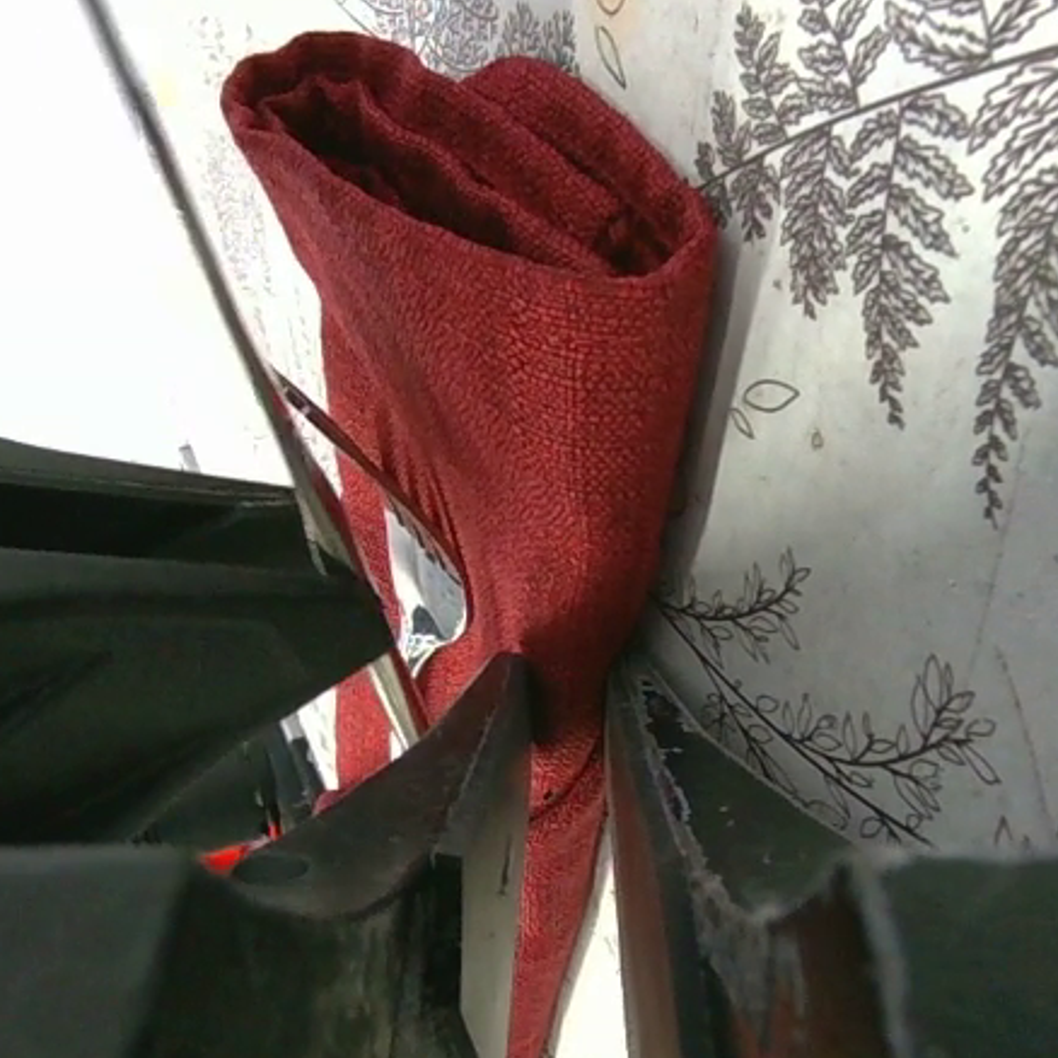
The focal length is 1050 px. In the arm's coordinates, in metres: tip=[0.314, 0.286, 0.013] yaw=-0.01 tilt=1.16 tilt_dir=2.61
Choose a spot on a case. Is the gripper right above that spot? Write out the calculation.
Case: at (508, 315)
Spot straight below the gripper: (567, 671)
Offset right in the picture ~ 0.012 m (as if seen from straight overhead; perspective puts the point's pixel left of the landing spot)
Offset up in the picture ~ 0.054 m
Picture right, in the arm's axes = (cos(yaw), sin(yaw)) = (cos(-0.01), sin(-0.01)) = (1.000, -0.010)
Picture up, in the arm's axes = (-sin(yaw), cos(yaw)) = (0.010, 1.000)
Move = offset right * picture right + offset up * picture up = 0.012 * (1.000, -0.010) + 0.054 * (0.010, 1.000) = (0.013, 0.054) m
New position = tip + move = (0.314, 0.286) + (0.013, 0.054) = (0.327, 0.340) m
Distance to move = sqrt(0.013**2 + 0.054**2) = 0.056 m
Lined up (within 0.02 m)? 0.056 >= 0.02, so no
